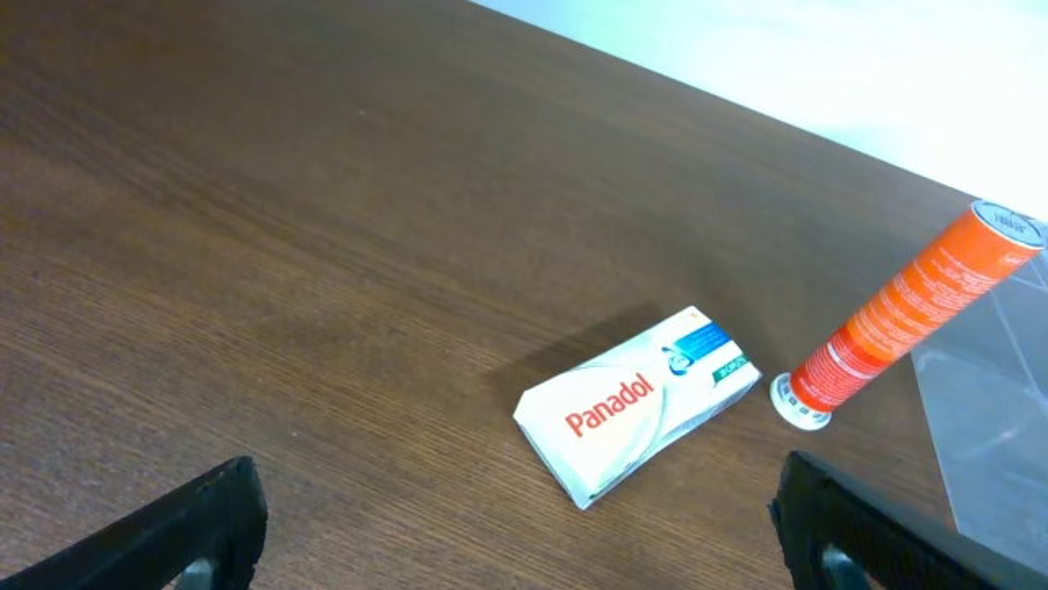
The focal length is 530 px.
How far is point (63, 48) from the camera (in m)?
0.356
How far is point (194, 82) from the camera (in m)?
0.365
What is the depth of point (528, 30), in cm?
55.9
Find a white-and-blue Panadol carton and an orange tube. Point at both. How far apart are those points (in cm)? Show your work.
White-and-blue Panadol carton: pixel (601, 417), depth ~ 23.0 cm
Orange tube: pixel (991, 240), depth ~ 19.7 cm
Offset across the image ~ 16.0 cm
Depth offset = 23.0 - 19.7 = 3.3 cm
Straight-line distance = sqrt(offset across the image**2 + depth offset**2) = sqrt(16.0**2 + 3.3**2) = 16.3 cm
